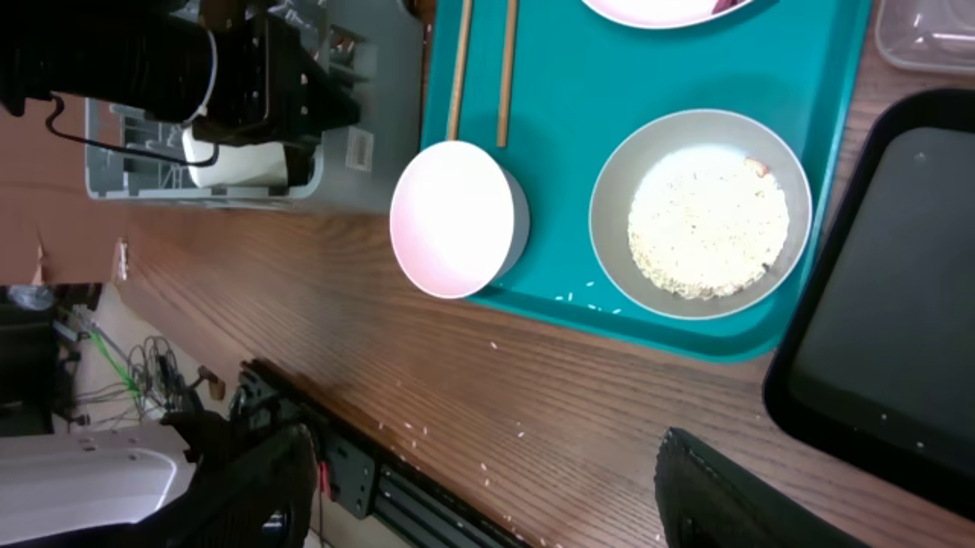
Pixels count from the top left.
camera range to the rice	308 millimeters
the rice width across	93 millimeters
